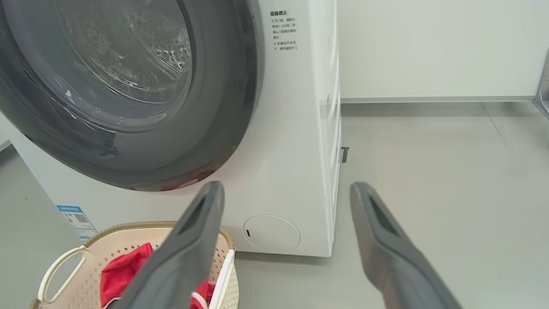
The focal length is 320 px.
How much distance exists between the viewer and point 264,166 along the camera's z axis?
49.8 cm

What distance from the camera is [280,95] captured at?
42.9 cm

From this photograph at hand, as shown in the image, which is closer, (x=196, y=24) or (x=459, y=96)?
(x=196, y=24)

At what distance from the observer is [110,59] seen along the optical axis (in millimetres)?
501

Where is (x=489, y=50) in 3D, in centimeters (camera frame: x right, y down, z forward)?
(57.7, -27.8, 88.2)

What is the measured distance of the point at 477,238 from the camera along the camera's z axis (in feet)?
2.052

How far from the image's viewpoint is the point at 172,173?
48.3cm

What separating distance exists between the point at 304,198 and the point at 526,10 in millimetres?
771

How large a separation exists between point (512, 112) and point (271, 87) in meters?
0.952

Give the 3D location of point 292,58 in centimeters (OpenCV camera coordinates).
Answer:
(2.2, -11.6, 40.1)

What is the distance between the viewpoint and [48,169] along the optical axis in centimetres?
59.9

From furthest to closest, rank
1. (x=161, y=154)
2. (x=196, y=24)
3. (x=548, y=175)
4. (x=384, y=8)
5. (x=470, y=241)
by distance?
1. (x=384, y=8)
2. (x=548, y=175)
3. (x=470, y=241)
4. (x=161, y=154)
5. (x=196, y=24)

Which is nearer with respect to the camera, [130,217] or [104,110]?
[104,110]

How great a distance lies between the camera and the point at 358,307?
53.1 centimetres

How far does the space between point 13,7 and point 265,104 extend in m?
0.382

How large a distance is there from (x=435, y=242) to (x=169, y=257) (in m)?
0.670

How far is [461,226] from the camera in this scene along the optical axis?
65.7 centimetres

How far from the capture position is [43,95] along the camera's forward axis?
19.82 inches

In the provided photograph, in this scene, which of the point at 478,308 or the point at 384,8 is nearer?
the point at 478,308

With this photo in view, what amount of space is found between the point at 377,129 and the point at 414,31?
290 millimetres

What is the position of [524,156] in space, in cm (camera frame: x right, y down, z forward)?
(64.4, 0.5, 82.0)

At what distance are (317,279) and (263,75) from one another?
0.389m

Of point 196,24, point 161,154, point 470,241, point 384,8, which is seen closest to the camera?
point 196,24
